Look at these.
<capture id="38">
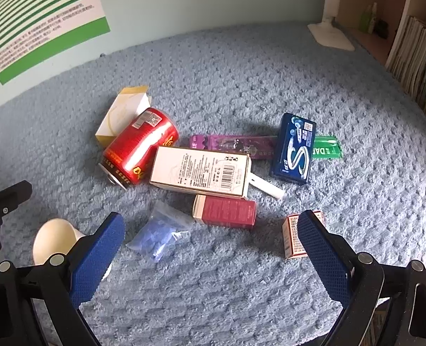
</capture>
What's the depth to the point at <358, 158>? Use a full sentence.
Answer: From where the picture was taken, the point at <358, 158> is about 11.1 inches away.
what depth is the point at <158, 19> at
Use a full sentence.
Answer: The point at <158, 19> has a depth from the camera of 18.4 inches.
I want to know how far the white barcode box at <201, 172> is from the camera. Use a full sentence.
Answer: The camera sees the white barcode box at <201, 172> at a depth of 9.5 inches.
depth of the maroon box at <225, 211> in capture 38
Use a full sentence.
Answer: The maroon box at <225, 211> in capture 38 has a depth from the camera of 9.4 inches.
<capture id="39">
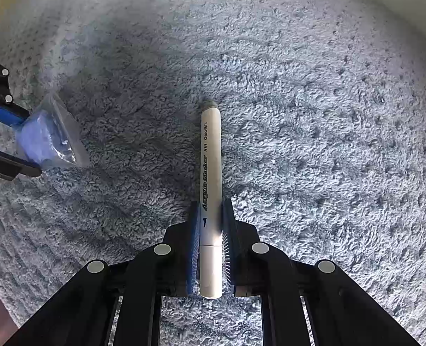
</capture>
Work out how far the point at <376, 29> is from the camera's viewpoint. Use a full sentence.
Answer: The depth of the point at <376, 29> is 7.3 inches.
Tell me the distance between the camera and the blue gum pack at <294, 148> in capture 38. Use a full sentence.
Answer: The z-distance from the camera to the blue gum pack at <294, 148> in capture 38 is 10.6 inches.
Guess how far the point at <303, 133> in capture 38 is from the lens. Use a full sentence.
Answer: Looking through the camera, the point at <303, 133> in capture 38 is about 10.8 inches away.
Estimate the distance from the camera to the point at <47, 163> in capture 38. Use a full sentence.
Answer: Relative to the camera, the point at <47, 163> in capture 38 sits at a depth of 13.2 inches.
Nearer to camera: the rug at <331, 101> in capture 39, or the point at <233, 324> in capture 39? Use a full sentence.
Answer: The rug at <331, 101> in capture 39 and the point at <233, 324> in capture 39 differ in depth, and the closer of them is the point at <233, 324> in capture 39.
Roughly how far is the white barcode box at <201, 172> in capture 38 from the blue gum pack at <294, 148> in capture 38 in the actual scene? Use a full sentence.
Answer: The white barcode box at <201, 172> in capture 38 and the blue gum pack at <294, 148> in capture 38 are 5.0 inches apart.
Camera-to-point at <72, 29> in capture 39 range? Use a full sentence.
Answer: Along the camera's viewing axis, the point at <72, 29> in capture 39 is 7.8 inches out.
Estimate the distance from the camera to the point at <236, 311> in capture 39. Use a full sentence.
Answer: The estimated depth of the point at <236, 311> in capture 39 from the camera is 4.4 inches.
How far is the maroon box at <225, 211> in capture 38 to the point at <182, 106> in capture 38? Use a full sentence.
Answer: The maroon box at <225, 211> in capture 38 and the point at <182, 106> in capture 38 sit about 8.5 inches from each other.
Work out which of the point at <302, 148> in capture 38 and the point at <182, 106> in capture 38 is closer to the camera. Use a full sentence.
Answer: In the depth comparison of the point at <302, 148> in capture 38 and the point at <182, 106> in capture 38, the closer one is the point at <302, 148> in capture 38.
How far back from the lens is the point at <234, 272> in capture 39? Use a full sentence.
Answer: The z-distance from the camera to the point at <234, 272> in capture 39 is 2.9 inches.
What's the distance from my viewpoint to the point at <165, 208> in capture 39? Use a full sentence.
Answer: The camera depth at the point at <165, 208> in capture 39 is 5.2 inches.
